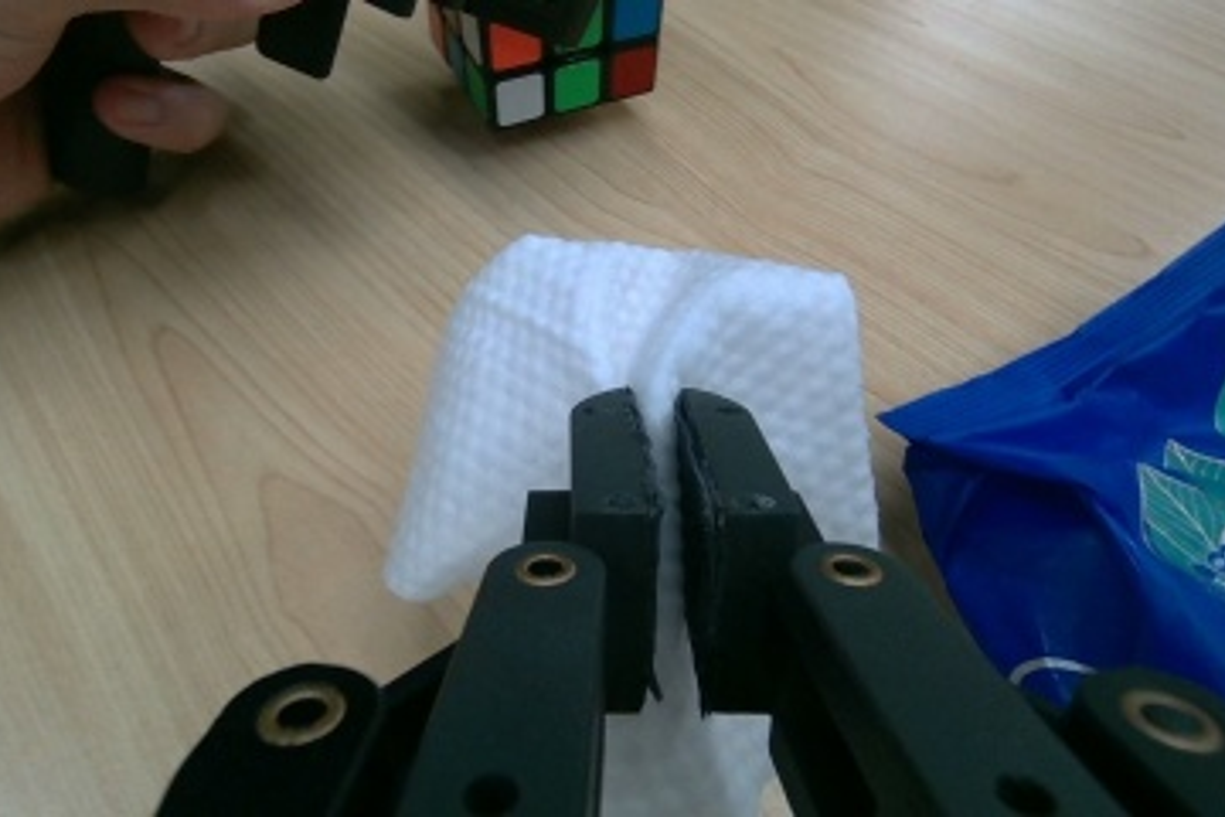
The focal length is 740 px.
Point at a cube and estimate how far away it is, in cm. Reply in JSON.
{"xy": [529, 76], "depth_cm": 21.4}
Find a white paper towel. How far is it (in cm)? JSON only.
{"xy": [586, 314], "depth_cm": 12.1}
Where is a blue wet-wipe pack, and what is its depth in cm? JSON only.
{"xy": [1114, 461], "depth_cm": 13.1}
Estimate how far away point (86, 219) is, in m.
0.216
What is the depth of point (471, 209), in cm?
21.8
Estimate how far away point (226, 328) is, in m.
0.191
